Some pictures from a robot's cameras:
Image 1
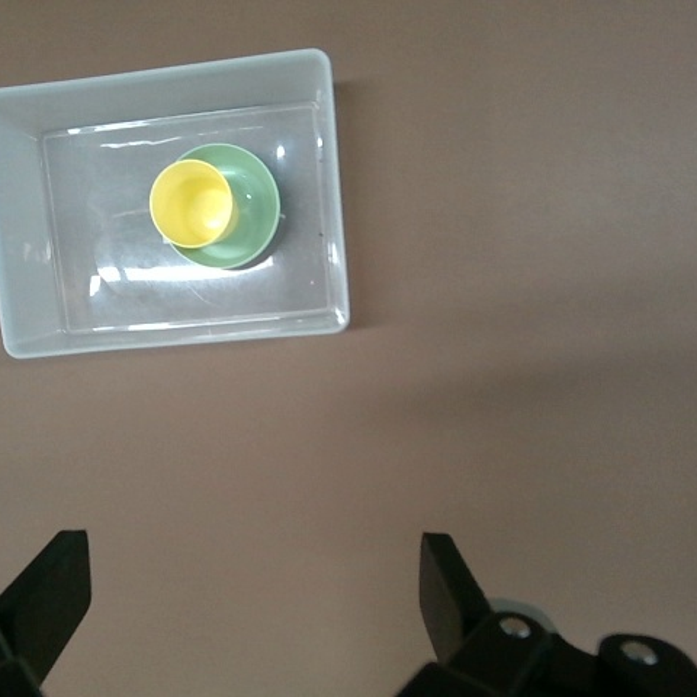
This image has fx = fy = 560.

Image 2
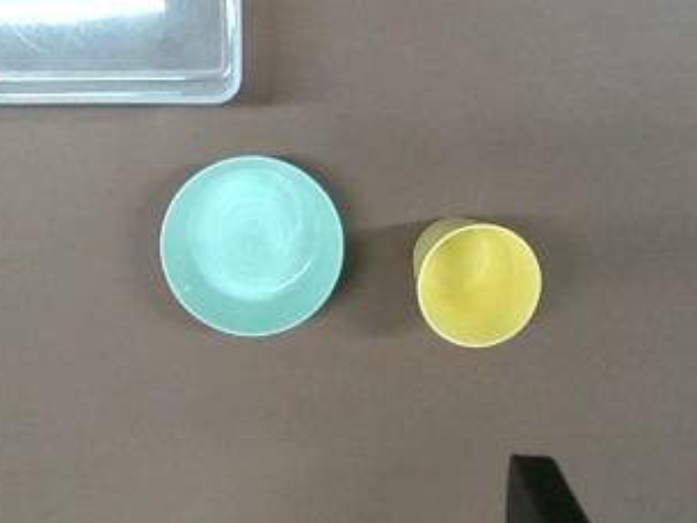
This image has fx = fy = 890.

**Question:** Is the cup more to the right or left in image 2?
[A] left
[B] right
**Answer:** [B]

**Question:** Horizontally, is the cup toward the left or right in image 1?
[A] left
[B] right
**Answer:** [A]

